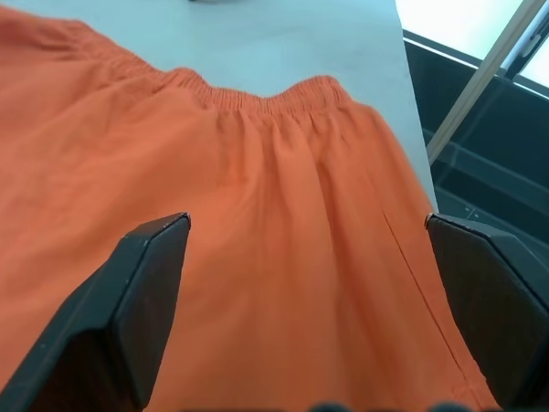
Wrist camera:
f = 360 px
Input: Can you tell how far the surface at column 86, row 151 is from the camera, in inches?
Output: It's 7.4 inches away.
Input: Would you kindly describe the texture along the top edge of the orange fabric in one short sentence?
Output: The top edge is gathered and puckered into small ruffles.
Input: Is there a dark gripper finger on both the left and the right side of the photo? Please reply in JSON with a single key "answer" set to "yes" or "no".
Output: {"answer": "yes"}
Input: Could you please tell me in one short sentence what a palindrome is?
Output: A palindrome is a word or phrase that reads the same forwards and backwards.
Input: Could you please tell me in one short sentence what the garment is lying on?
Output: The garment is lying on a pale, bluish-white flat surface.
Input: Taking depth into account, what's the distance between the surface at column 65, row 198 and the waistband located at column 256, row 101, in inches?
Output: Roughly 5.6 inches in a straight line.
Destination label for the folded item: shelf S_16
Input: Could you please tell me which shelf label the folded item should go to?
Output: Shelf S_16
